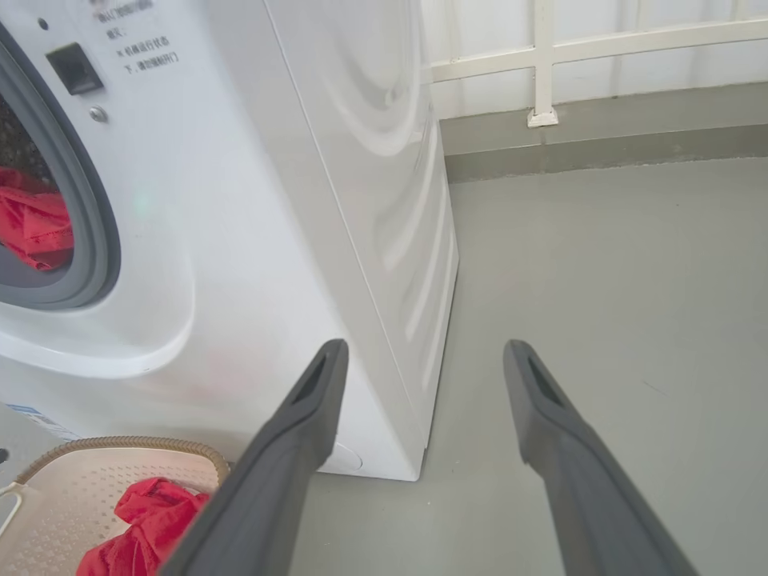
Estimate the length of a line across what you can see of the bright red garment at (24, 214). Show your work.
Real size ≈ 6.8 cm
Opposite edges: (2, 242), (48, 186)
Apparent size = √((48 - 2)² + (242 - 186)²) = 72 px
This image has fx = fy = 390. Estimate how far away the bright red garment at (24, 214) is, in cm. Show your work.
Distance from the camera = focal length × real size / apparent size = 390 × 6.8 / 72 = 36.8 cm
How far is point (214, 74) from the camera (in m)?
0.16
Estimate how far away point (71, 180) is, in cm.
24.0
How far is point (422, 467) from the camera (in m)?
0.46
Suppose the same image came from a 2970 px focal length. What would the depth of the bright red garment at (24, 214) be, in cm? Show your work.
Distance from the camera = focal length × real size / apparent size = 2970 × 6.8 / 72 = 280.5 cm
